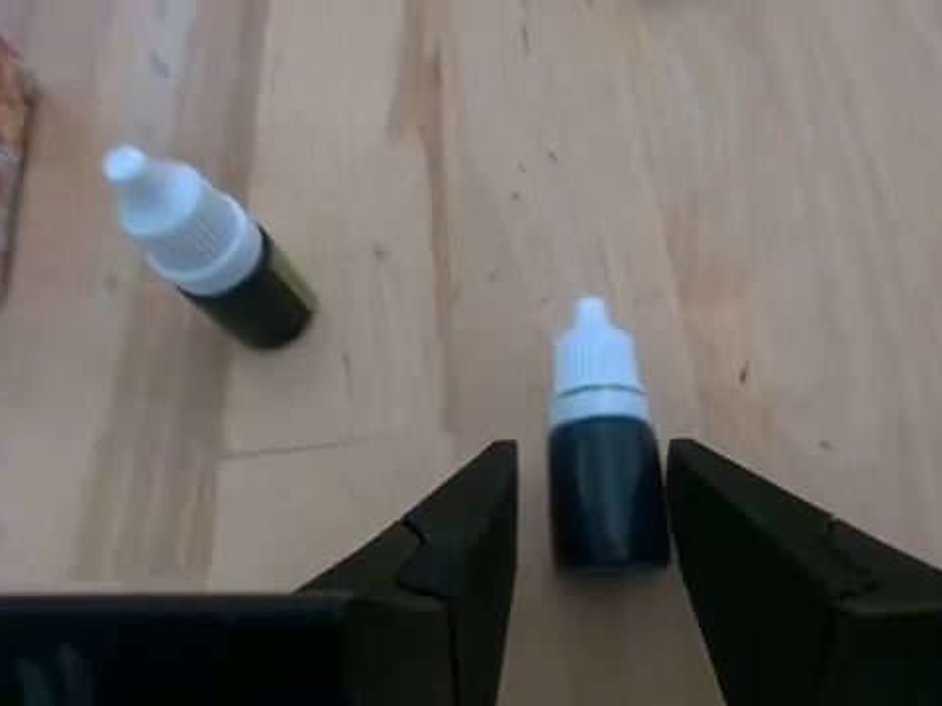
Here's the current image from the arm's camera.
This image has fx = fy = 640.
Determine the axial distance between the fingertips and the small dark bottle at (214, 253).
0.009 m

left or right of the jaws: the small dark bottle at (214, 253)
Left

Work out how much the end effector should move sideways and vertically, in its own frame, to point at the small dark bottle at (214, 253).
0.063 m left; 0.035 m up

